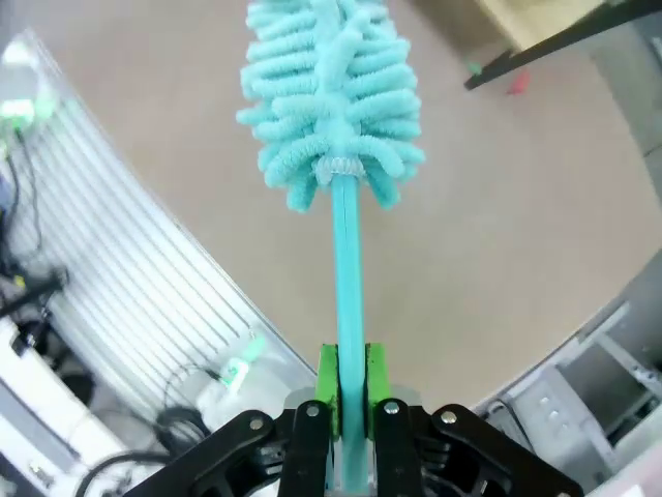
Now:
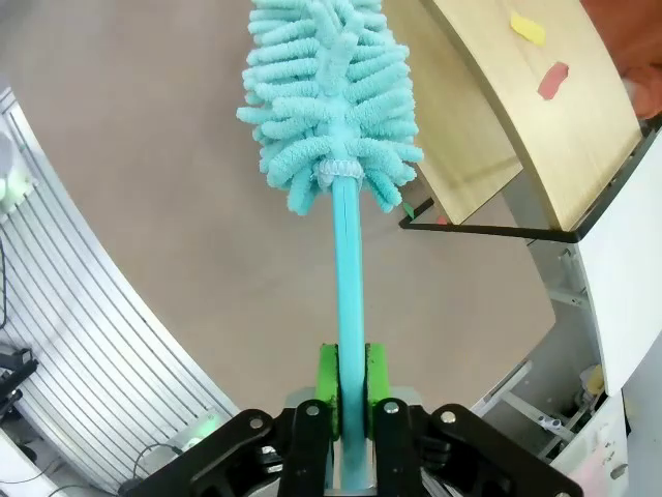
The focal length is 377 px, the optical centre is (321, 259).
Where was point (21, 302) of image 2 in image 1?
[55, 221]
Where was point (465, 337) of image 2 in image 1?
[547, 240]
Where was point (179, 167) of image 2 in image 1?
[182, 46]
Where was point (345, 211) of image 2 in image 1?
moved
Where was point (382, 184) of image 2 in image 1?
moved
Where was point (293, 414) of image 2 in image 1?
on the gripper
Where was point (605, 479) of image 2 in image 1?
out of view
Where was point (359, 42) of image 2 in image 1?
moved
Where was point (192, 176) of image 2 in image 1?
[196, 53]
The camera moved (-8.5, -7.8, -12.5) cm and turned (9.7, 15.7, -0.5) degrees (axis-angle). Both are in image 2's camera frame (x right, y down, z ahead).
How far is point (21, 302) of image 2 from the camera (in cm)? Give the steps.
Same point in image 1: (55, 221)
Lens distortion: too large to triangulate
Depth ≈ 62.2 cm
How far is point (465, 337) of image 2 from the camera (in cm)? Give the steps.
Same point in image 1: (547, 240)
Lens distortion: too large to triangulate
Depth ≈ 60.9 cm
